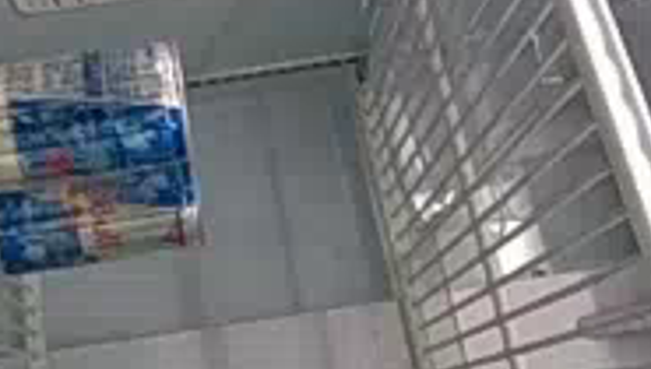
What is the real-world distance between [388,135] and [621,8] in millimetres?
266

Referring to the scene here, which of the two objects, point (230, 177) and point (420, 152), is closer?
point (420, 152)

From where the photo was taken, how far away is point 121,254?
0.426 metres

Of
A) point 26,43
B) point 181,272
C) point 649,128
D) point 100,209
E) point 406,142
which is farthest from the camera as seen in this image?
point 181,272

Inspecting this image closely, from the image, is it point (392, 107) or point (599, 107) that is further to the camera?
point (392, 107)

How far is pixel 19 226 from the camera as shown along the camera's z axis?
0.409 m

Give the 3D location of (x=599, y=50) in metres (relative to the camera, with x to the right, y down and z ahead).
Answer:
(0.090, -0.045, 0.277)

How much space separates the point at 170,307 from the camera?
581 millimetres

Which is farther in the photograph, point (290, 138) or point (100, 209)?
point (290, 138)

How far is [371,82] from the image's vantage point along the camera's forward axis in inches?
23.80

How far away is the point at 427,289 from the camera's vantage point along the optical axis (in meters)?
0.549

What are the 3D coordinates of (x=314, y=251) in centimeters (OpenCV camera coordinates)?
(-1.1, 5.2, 60.8)

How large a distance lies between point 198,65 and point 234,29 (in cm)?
5.2

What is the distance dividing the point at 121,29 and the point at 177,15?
1.58 inches

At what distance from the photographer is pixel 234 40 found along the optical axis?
1.817 ft

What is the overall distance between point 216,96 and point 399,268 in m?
0.201

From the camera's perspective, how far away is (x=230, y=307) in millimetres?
587

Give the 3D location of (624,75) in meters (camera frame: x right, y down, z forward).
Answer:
(0.097, -0.036, 0.275)

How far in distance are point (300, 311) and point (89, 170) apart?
1.035ft

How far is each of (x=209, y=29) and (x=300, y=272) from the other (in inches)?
7.90

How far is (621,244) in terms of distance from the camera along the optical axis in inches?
24.70

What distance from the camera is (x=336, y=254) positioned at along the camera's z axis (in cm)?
61.0

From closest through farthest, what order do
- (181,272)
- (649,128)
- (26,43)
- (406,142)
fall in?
(649,128)
(26,43)
(406,142)
(181,272)
